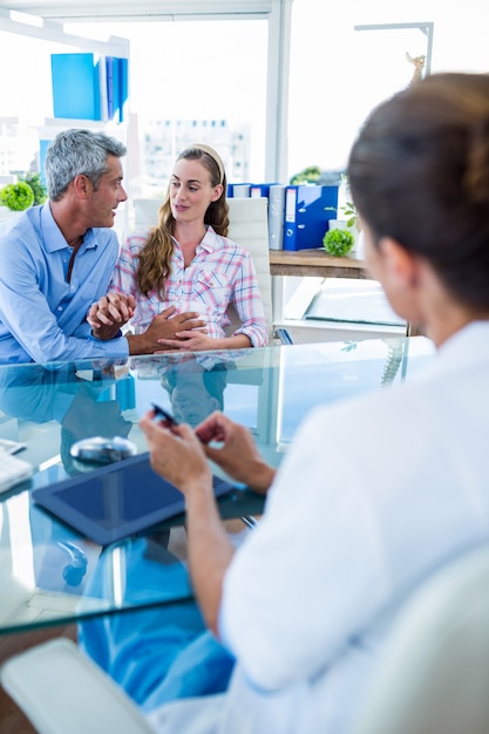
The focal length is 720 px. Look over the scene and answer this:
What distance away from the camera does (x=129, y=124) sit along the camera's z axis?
451cm

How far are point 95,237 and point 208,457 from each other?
65.1 inches

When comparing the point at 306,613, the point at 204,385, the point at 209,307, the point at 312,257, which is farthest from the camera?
the point at 312,257

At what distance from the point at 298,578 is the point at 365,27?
12.1 ft

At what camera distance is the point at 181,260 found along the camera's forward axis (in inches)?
111

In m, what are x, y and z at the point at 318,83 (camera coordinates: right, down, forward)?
(0.43, -1.65, 4.18)

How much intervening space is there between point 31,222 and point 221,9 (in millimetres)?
2388

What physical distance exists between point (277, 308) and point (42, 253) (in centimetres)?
218

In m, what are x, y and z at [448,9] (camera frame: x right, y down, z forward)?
(1.11, -1.94, 3.89)

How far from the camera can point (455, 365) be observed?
0.68 metres

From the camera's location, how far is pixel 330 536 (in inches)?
23.5

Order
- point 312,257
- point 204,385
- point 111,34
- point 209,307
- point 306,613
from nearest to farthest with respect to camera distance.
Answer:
point 306,613
point 204,385
point 209,307
point 312,257
point 111,34

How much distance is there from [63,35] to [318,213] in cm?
158

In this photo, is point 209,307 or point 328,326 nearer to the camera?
point 209,307

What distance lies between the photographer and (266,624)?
638 millimetres

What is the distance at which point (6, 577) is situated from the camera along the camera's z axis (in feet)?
3.74

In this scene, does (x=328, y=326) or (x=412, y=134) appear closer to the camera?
(x=412, y=134)

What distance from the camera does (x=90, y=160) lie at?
2525 mm

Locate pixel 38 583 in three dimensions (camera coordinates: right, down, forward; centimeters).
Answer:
(-33, 34, 114)

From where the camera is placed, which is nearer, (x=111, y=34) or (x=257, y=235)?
(x=257, y=235)

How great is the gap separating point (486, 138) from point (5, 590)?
3.41ft

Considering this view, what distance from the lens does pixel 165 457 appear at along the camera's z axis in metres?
1.10

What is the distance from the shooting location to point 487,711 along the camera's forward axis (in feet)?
2.13
